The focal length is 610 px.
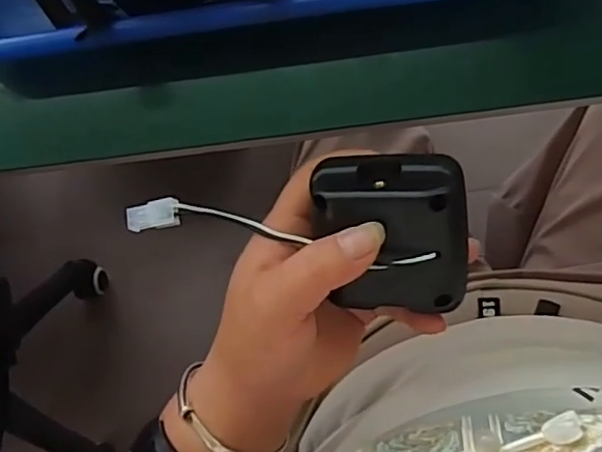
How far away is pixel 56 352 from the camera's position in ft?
4.122

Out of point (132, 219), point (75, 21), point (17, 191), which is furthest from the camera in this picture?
point (17, 191)

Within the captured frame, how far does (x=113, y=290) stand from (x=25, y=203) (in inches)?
8.81

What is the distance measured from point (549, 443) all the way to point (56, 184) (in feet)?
2.953

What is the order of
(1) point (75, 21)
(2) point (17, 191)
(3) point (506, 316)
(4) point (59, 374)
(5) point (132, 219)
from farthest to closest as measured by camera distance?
(4) point (59, 374) > (2) point (17, 191) > (3) point (506, 316) > (1) point (75, 21) > (5) point (132, 219)

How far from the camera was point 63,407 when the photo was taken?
1245mm

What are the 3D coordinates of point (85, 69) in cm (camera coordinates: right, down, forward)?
(-12.2, -8.8, 34.7)

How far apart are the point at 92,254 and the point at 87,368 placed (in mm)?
361

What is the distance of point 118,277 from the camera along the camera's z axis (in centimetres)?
108.3

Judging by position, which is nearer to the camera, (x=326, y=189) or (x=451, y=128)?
(x=326, y=189)

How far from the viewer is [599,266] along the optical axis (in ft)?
1.510

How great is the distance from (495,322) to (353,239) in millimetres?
180

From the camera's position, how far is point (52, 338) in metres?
1.248

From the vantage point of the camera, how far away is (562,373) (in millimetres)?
374

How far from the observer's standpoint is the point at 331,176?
25.8cm

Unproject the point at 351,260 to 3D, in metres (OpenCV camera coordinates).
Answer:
(0.020, 0.014, 0.245)

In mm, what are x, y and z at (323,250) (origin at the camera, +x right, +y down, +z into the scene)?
(9, 10, 245)

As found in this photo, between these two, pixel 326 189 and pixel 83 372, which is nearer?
pixel 326 189

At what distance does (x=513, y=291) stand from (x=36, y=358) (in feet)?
3.557

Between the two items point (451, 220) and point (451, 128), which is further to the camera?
point (451, 128)

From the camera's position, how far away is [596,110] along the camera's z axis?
547 mm

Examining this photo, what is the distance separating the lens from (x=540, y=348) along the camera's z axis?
0.377 meters

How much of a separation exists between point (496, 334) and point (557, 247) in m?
0.163
